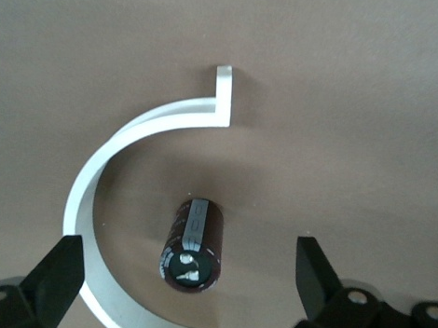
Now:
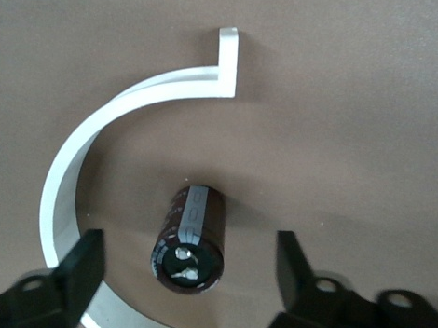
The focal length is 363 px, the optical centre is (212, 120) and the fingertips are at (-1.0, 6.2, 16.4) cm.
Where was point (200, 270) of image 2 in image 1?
[200, 272]
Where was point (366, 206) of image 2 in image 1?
[346, 217]
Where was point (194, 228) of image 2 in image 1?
[195, 237]
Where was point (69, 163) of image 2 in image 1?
[88, 182]
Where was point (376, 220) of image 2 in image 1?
[355, 229]
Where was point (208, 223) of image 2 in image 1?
[207, 232]
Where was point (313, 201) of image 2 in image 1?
[300, 212]
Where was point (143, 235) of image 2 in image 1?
[151, 242]
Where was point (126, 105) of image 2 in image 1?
[135, 134]
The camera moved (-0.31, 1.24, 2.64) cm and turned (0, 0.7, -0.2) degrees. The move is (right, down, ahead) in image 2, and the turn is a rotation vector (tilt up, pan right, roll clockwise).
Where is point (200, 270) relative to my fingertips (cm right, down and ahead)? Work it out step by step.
In image 1: (200, 272)
Lens distortion: small
With the camera's turn undone = (200, 272) rotated by (0, -0.7, 0.2) degrees = (195, 272)
Shift in x = 195 − 200 = -5 px, too small to triangulate
Depth ≈ 14.5 cm
Right of the camera = (x − centre x) × depth / focal length = (200 − 212) × 14.5 / 363 = -0.5 cm
Down from the camera = (y − centre y) × depth / focal length = (270 − 120) × 14.5 / 363 = 6.0 cm
From the fingertips = (right, down, depth) − fingertips = (-0.5, 6.0, 14.5) − (-1.0, 6.2, 16.4) = (0.5, -0.2, -1.9) cm
Is that point where the fingertips would close? yes
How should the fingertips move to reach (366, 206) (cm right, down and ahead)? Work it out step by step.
In image 1: (346, 217)
Lens distortion: small
With the camera's turn undone = (346, 217) rotated by (0, -0.7, 0.2) degrees = (341, 217)
Shift in x = 341 − 366 = -25 px
Pixels from centre = 341 − 212 = 129 px
Depth = (focal length × move right − pixels from centre × move ahead) / shift = (363 × (-0.31) − 129 × 2.64) / (-25) = (-112.53 − 340.56) / (-25) = -453.09 / (-25) = 18.1 cm
Right of the camera = (x − centre x) × depth / focal length = (366 − 212) × 18.1 / 363 = 7.7 cm
Down from the camera = (y − centre y) × depth / focal length = (206 − 120) × 18.1 / 363 = 4.3 cm
From the fingertips = (right, down, depth) − fingertips = (7.7, 4.3, 18.1) − (-1.0, 6.2, 16.4) = (8.7, -1.9, 1.7) cm
Is that point where the fingertips would close? no
